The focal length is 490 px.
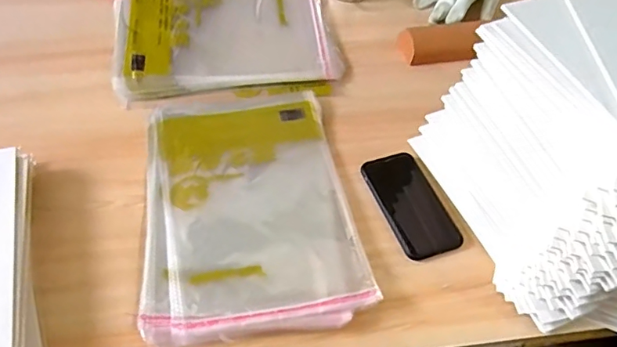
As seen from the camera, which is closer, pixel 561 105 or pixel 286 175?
pixel 561 105

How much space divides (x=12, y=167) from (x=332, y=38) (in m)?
0.505

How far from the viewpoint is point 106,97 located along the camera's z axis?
70.0 centimetres

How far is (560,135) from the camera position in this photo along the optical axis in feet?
1.644

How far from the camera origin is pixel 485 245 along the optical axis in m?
0.614

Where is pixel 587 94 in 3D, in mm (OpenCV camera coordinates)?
(249, -70, 479)

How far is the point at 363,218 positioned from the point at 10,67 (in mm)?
586

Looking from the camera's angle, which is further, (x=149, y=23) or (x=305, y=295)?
(x=149, y=23)

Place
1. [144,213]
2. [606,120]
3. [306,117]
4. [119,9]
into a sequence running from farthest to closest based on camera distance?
[119,9]
[306,117]
[144,213]
[606,120]

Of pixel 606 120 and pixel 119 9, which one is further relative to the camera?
pixel 119 9

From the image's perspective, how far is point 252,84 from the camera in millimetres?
741

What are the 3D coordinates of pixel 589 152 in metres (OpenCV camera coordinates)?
(0.247, -0.017, 0.469)

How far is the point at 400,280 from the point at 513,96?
9.29 inches

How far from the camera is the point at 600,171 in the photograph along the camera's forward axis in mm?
454

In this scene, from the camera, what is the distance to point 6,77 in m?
0.718

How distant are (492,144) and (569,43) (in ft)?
0.466

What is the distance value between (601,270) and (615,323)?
13.6 centimetres

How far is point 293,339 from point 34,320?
0.278 meters

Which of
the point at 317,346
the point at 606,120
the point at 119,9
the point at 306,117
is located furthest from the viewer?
the point at 119,9

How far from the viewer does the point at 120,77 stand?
2.291ft

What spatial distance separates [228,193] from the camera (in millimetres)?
627

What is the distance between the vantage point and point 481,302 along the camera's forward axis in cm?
58.6

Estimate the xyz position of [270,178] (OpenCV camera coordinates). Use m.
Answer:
(-0.052, 0.007, 0.648)
